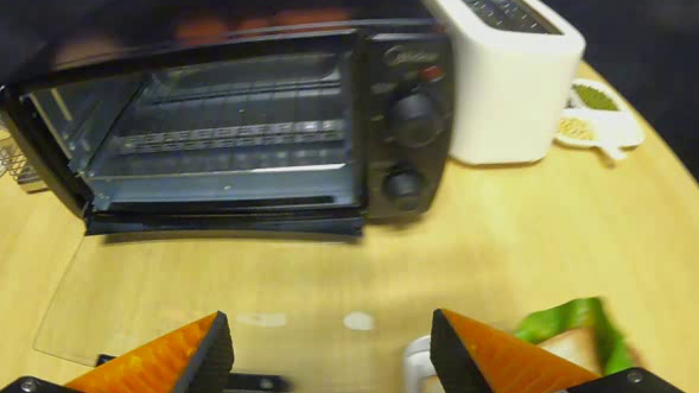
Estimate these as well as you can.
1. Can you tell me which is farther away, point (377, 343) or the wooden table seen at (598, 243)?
the wooden table seen at (598, 243)
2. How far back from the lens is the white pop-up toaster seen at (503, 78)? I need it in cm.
~29.7 centimeters
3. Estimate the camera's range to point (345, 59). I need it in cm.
~20.8 centimeters
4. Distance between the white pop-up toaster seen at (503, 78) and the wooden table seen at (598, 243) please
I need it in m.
~0.200 meters
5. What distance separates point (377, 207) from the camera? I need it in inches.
~12.2 inches
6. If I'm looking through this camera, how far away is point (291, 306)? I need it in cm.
~28.9 centimeters
